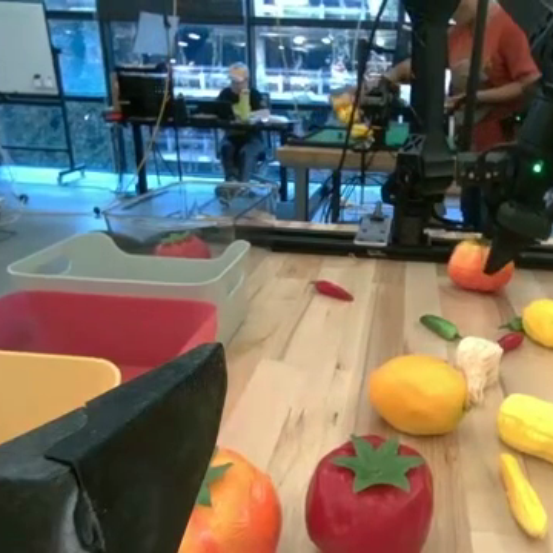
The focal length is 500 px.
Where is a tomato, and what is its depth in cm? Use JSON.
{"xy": [367, 516], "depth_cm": 23.0}
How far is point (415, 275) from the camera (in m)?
0.692
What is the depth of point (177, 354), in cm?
43.4
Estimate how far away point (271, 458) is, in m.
0.342
